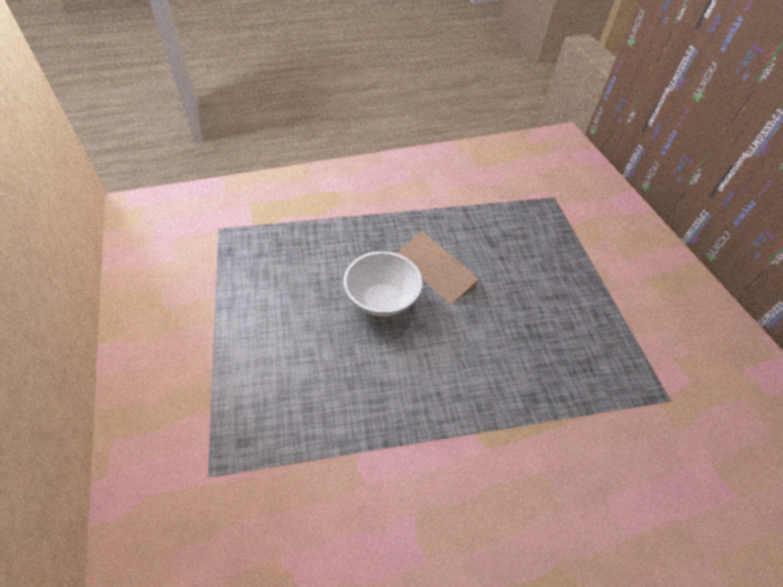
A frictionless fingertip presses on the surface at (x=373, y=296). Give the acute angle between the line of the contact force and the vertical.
Approx. 0 degrees.
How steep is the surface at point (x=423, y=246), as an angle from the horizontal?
Approx. 20 degrees.
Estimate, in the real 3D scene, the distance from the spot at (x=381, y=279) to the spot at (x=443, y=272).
Approx. 102 millimetres.
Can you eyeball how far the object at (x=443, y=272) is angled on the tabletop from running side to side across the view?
Approx. 50 degrees.
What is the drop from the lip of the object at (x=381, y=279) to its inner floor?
Approx. 44 millimetres.
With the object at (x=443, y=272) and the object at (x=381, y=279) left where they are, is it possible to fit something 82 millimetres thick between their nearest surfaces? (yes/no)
No.
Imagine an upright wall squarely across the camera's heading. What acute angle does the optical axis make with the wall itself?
Approx. 38 degrees.
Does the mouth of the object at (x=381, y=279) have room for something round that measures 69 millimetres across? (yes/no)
Yes.
